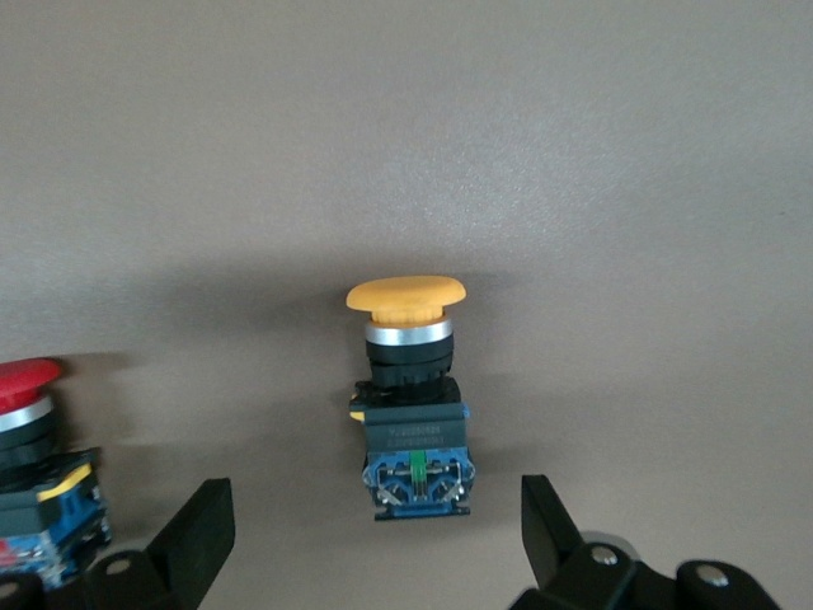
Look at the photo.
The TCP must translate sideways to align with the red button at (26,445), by 11.8 centimetres to the left.
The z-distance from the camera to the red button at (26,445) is 16.4 centimetres.
